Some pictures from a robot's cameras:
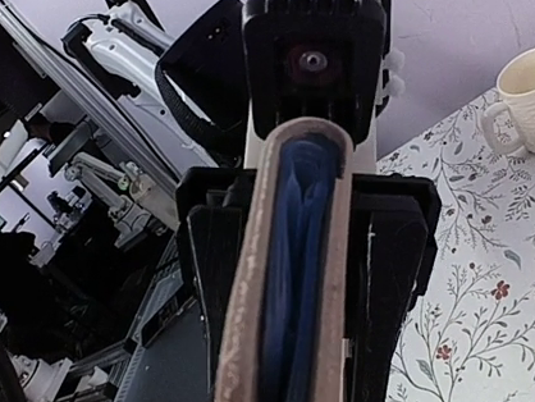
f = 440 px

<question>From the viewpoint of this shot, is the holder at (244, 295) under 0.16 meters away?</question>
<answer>Yep.</answer>
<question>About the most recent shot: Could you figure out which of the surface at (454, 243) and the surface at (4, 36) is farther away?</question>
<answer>The surface at (4, 36).</answer>
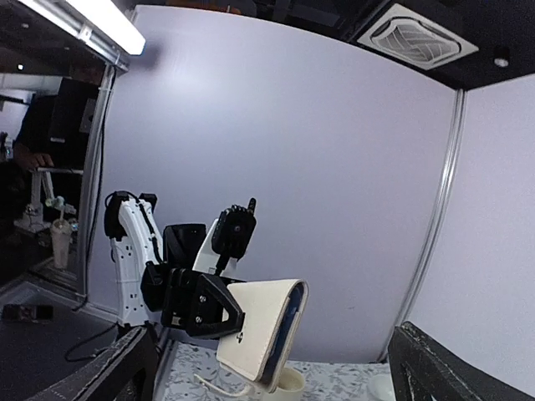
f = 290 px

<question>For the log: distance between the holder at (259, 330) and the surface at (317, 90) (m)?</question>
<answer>0.668 meters.</answer>
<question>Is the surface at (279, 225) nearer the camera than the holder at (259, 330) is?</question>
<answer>Nope.</answer>
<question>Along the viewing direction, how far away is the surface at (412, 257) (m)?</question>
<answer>0.815 meters.</answer>
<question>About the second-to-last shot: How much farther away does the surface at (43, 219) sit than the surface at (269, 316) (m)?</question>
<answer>3.479 meters.</answer>
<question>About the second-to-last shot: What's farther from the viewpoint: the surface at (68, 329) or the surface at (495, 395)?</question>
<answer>The surface at (68, 329).</answer>
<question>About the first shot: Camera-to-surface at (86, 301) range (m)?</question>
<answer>3.382 meters.</answer>
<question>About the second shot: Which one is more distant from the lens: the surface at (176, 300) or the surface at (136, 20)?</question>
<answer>The surface at (136, 20).</answer>
